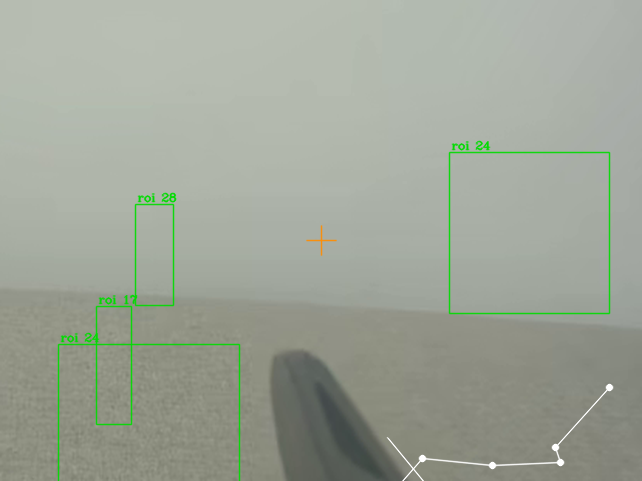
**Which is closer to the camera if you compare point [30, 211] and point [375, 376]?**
point [375, 376]

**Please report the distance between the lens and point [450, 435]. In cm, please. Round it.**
41cm

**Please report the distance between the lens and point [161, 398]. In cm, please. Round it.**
39cm

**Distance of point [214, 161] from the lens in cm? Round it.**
65cm

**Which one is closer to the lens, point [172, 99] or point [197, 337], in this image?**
point [197, 337]

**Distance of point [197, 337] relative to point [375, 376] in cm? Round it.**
11cm

